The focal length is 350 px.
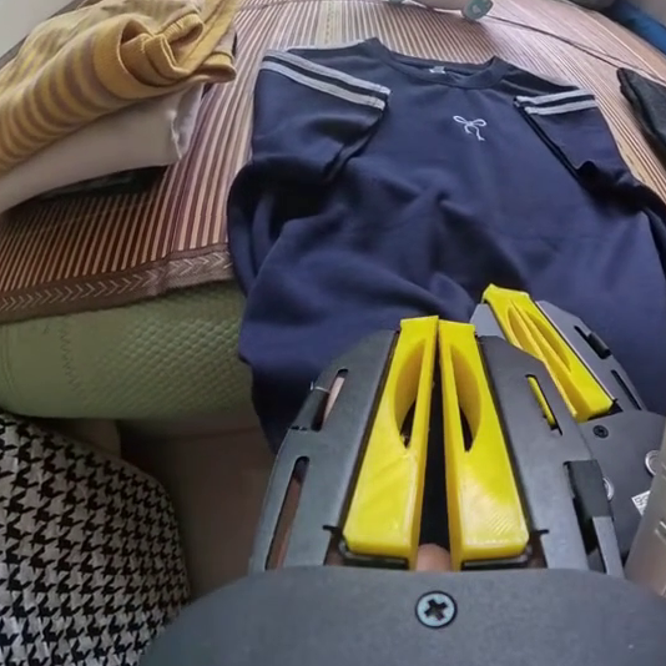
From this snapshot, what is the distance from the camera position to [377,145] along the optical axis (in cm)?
34.9

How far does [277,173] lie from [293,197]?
2.5 cm

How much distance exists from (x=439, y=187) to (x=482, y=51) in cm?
42.2

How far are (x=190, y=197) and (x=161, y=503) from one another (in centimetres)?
53.1

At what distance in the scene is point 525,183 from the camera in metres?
0.328

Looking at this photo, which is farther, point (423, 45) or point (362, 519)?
point (423, 45)

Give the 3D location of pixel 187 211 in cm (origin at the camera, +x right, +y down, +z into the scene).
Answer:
(-13.9, -10.9, 31.2)

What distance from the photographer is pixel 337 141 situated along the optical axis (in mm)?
330

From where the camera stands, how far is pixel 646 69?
577 mm

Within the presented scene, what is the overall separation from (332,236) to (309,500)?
0.831 feet

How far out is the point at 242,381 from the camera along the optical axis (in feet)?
1.010

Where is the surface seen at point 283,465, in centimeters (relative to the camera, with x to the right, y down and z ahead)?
(-1.3, 3.1, 8.1)

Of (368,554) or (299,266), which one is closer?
(368,554)

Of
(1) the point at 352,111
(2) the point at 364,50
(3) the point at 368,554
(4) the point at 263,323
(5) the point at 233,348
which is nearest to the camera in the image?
(3) the point at 368,554

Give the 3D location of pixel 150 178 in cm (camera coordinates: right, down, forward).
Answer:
(-20.5, -15.9, 34.5)

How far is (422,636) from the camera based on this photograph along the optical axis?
4.1 cm

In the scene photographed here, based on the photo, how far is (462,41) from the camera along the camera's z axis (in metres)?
0.489

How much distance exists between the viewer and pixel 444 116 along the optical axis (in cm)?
37.3

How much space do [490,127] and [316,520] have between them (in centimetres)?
46.4

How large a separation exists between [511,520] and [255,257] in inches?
10.25

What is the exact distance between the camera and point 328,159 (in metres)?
0.303

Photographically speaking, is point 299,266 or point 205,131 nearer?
point 299,266

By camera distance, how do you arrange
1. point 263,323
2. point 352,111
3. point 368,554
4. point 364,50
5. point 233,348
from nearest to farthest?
point 368,554, point 263,323, point 233,348, point 352,111, point 364,50
